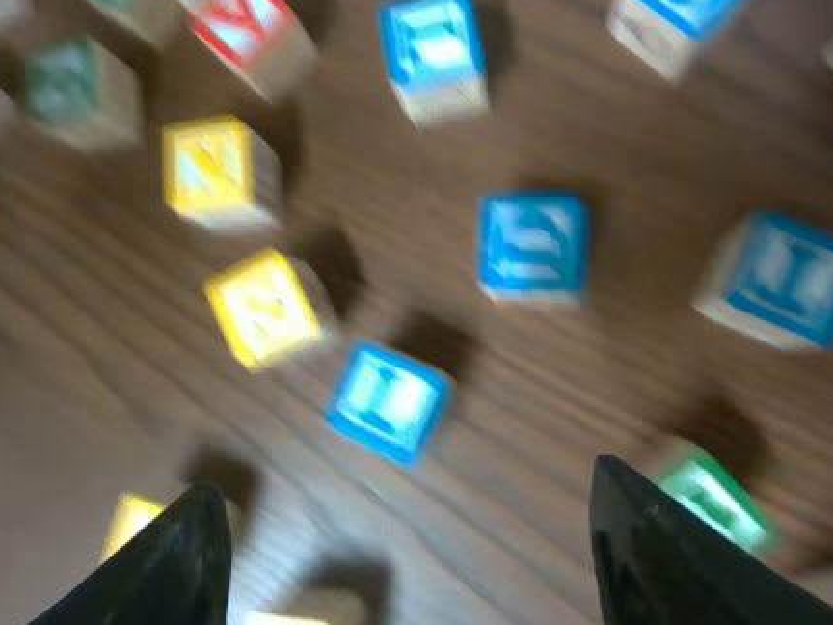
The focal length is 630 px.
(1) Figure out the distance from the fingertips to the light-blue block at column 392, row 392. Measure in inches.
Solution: 4.1 inches
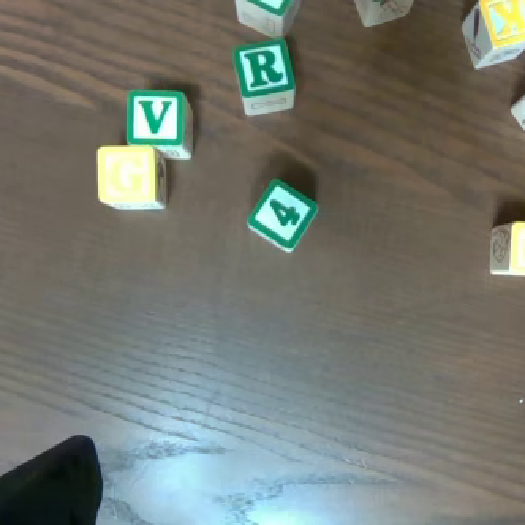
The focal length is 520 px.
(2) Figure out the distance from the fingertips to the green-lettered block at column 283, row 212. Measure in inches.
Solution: 8.0 inches
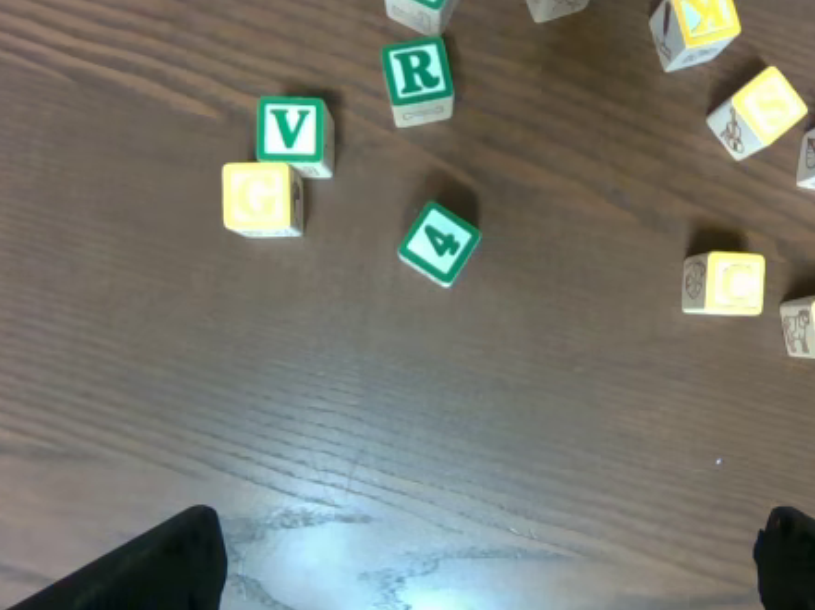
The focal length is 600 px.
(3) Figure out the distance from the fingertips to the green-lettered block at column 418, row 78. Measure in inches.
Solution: 9.5 inches
